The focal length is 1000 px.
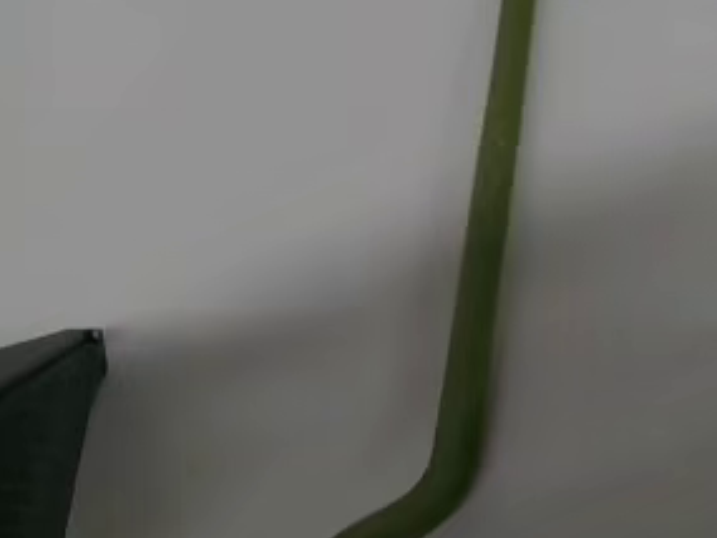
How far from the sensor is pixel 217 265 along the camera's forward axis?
10.8cm

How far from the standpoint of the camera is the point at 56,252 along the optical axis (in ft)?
0.356

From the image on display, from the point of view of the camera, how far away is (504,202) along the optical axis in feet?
0.360

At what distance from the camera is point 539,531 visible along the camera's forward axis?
3.90 inches

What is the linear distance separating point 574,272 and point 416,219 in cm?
1.8

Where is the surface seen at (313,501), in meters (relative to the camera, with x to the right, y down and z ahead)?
(-0.005, 0.023, 0.099)

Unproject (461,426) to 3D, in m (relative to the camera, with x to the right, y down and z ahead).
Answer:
(0.011, 0.016, 0.102)

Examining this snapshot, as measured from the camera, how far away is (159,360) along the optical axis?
0.104 metres

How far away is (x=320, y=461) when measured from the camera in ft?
0.331

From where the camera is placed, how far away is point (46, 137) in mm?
111

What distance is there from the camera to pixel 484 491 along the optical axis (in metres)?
0.100
